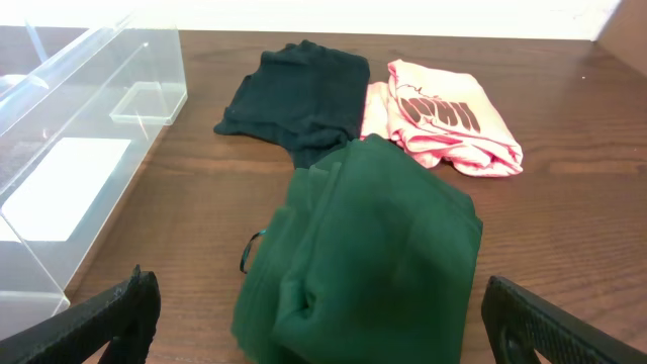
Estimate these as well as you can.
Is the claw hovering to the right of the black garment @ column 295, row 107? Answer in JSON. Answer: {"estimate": true}
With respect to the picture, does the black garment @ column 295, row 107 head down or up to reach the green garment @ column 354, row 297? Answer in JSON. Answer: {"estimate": "down"}
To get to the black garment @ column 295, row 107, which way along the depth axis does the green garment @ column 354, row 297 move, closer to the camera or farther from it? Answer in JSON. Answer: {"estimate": "farther"}
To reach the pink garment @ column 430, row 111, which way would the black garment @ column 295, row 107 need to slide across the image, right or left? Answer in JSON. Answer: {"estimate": "right"}
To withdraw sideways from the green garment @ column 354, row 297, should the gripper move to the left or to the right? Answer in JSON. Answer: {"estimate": "left"}
